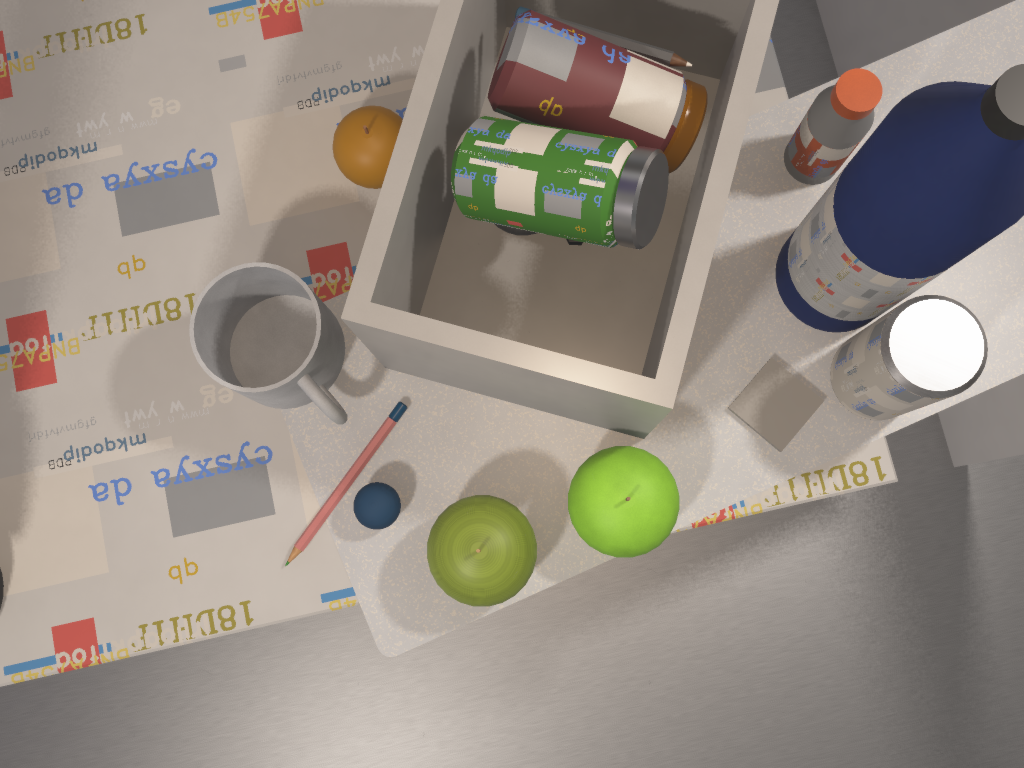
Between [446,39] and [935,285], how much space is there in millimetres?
407

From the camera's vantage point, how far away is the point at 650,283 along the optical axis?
2.510 feet

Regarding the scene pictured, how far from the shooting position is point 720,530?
55.72 inches

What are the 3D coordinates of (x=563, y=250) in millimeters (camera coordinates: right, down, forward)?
(39, -101, 771)

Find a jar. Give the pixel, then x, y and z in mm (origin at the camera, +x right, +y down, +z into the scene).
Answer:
(560, 182), at (28, -117, 593)

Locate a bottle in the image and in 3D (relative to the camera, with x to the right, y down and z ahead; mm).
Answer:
(833,127), at (217, -173, 686)

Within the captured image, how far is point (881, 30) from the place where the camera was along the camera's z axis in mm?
1335

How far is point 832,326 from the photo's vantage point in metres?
0.741

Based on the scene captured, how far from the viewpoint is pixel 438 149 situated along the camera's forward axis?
26.43 inches

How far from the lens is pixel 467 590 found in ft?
2.222

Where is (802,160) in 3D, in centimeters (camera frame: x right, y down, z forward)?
(21.3, -16.4, 74.6)

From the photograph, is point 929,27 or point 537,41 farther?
point 929,27

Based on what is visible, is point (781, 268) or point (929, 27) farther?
point (929, 27)

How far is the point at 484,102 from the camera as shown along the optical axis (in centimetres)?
79.2

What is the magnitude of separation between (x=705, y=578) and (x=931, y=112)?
0.986 metres

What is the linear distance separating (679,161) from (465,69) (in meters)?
0.158

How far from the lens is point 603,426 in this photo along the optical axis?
744 mm

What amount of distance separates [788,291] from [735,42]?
18.0 cm

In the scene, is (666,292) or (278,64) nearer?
(666,292)
